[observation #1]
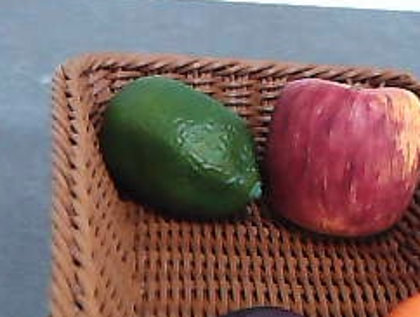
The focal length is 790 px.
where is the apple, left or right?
right
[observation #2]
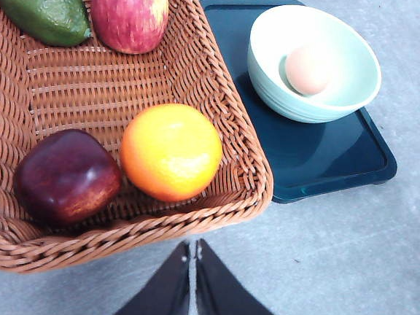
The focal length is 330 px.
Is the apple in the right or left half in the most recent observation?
left
